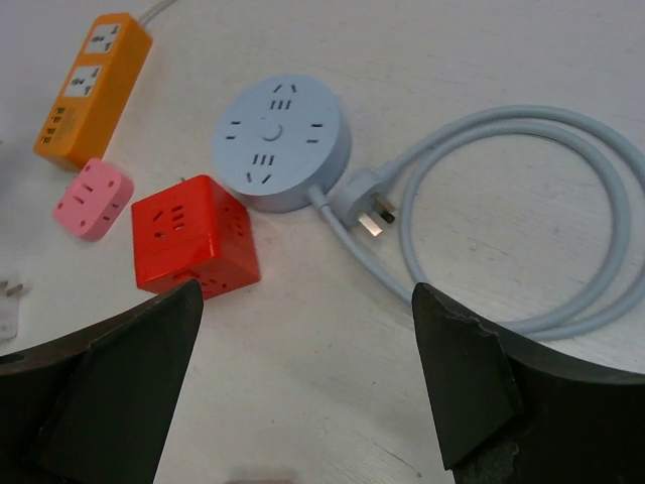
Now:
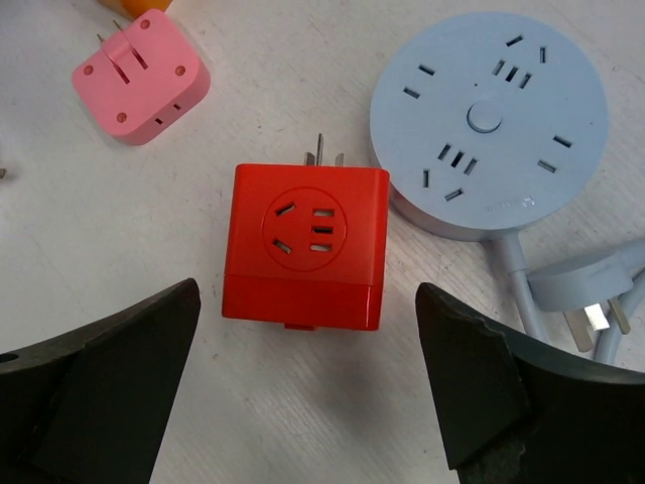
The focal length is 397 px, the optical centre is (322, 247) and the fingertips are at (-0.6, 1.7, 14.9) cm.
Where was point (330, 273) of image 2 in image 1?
[185, 237]
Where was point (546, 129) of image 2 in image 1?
[306, 123]
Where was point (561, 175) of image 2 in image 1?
[321, 142]
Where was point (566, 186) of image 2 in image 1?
[325, 146]
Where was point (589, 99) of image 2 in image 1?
[324, 99]
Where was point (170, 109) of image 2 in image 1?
[111, 208]
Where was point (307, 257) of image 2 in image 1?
[173, 234]
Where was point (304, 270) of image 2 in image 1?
[173, 241]
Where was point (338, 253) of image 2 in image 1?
[187, 225]
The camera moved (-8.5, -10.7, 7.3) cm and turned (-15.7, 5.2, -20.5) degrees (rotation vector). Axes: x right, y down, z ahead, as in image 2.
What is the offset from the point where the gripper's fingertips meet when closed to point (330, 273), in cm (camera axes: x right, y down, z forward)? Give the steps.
Match in image 1: (185, 237)
Lens distortion: small
With the camera's turn undone = (185, 237) rotated by (15.7, -5.2, 20.5) degrees = (168, 64)
Parallax in y = 64 - 273 = -209 px
Pixels from centre = 64 - 247 = -183 px
Depth = (focal length * move down - pixels from centre * move ahead) / parallax = (397 * (-10.7) - (-183) * 7.3) / (-209) = (-4247.9 - (-1335.9)) / (-209) = -2912 / (-209) = 13.9 cm
Right of the camera = (x - centre x) * depth / focal length = (330 - 322) * 13.9 / 397 = 0.3 cm
Down from the camera = (y - centre y) * depth / focal length = (273 - 247) * 13.9 / 397 = 0.9 cm
Offset = (right, down, depth) - fingertips = (0.3, 0.9, 13.9) - (-0.6, 1.7, 14.9) = (0.9, -0.8, -1.0) cm
Between the fingers? maybe
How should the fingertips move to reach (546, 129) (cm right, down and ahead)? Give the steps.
Match in image 1: (306, 123)
Lens distortion: small
With the camera's turn undone = (306, 123) rotated by (15.7, -5.2, 20.5) degrees = (338, -14)
Parallax in x = 338 - 546 = -208 px
Pixels from centre = 338 - 322 = 16 px
Depth = (focal length * move right - pixels from centre * move ahead) / parallax = (397 * (-8.5) - 16 * 7.3) / (-208) = (-3374.5 - 116.8) / (-208) = -3491.3 / (-208) = 16.8 cm
Right of the camera: about 9.6 cm
Down from the camera: about -5.1 cm
Offset = (right, down, depth) - fingertips = (9.6, -5.1, 16.8) - (-0.6, 1.7, 14.9) = (10.2, -6.8, 1.9) cm
Between the fingers? no
